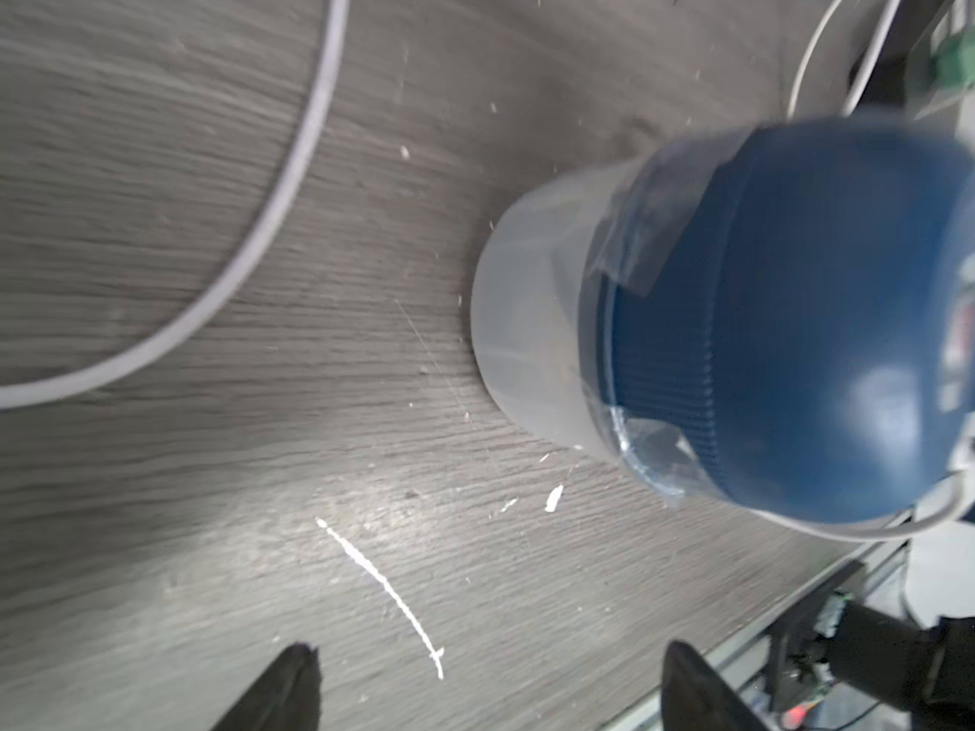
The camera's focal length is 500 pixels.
**Question:** What distance lies between the glossy navy domed grinder at (796, 307) and the tips of the gripper?
(A) 8.6 centimeters
(B) 18.0 centimeters
(C) 37.9 centimeters
(D) 79.8 centimeters
**Answer:** (A)

